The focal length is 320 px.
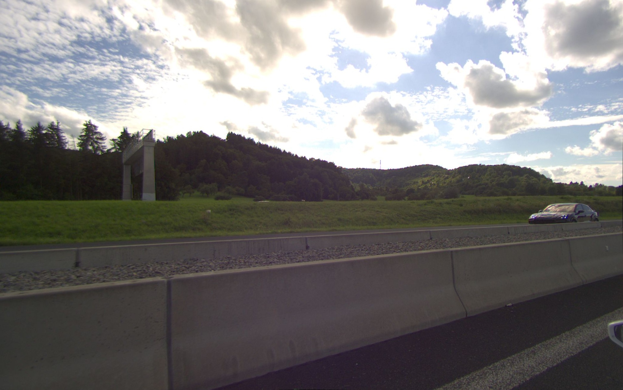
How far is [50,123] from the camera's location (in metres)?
66.6

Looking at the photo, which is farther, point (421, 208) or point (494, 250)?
point (421, 208)

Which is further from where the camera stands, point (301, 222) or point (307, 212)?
point (307, 212)

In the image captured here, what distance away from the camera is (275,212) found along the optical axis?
26.1 metres

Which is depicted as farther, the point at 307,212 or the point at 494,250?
the point at 307,212

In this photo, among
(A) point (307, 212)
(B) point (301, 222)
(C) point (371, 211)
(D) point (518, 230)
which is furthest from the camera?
(C) point (371, 211)

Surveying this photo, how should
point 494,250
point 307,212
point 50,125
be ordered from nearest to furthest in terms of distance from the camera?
1. point 494,250
2. point 307,212
3. point 50,125

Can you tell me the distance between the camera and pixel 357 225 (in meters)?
23.8

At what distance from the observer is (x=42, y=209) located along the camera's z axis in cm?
1937

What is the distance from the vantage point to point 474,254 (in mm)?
4595

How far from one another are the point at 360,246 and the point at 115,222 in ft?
58.1

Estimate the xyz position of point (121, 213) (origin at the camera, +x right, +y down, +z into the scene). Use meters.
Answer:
(-12.32, 1.00, 20.51)

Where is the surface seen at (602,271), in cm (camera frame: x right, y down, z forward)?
(603, 149, 667)

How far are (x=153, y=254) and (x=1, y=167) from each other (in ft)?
247

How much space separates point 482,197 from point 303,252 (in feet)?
171

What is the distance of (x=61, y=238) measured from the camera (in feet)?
47.0

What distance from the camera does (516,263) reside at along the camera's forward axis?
16.9 feet

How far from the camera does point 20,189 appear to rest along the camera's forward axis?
60.9 m

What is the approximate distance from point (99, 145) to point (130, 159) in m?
40.2

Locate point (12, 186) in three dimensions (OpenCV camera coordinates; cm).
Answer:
(-5708, -206, 6053)

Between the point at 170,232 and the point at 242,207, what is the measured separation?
9.38m

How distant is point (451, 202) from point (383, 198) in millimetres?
8586

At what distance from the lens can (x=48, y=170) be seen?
64.2 metres
